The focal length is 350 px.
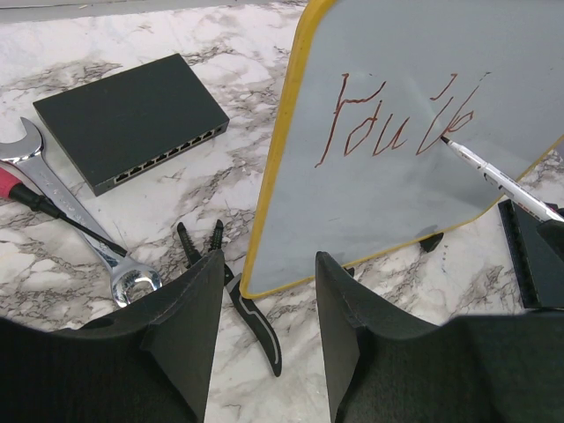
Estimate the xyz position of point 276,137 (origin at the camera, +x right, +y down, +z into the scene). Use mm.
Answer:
(-4, -39, 171)

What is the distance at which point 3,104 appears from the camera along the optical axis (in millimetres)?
330

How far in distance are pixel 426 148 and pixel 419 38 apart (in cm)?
10.1

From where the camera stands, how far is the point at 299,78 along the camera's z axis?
5.67 inches

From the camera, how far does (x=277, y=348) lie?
33.2 centimetres

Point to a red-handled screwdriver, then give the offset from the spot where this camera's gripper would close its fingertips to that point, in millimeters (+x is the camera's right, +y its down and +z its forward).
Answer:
(9, 181), offset (-231, -49, 145)

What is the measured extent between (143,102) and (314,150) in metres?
0.25

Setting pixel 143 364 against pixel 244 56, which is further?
pixel 244 56

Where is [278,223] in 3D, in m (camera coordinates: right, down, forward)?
(-0.004, 0.005, 0.235)

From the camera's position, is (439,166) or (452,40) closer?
(452,40)

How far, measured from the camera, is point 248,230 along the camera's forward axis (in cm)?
37.4

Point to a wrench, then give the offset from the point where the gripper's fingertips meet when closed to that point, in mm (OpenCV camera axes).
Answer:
[53, 183], offset (-208, -48, 167)

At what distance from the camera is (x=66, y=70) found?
363 millimetres

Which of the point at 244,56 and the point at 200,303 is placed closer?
the point at 200,303

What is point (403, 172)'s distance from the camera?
0.25 meters

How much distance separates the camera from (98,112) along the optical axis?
1.105 ft

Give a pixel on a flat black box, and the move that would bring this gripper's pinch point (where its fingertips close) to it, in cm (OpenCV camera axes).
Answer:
[132, 115], offset (-14.8, -12.1, 19.8)

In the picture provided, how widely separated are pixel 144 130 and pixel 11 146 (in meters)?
0.12

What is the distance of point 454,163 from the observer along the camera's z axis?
281 millimetres

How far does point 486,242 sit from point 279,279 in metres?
0.34
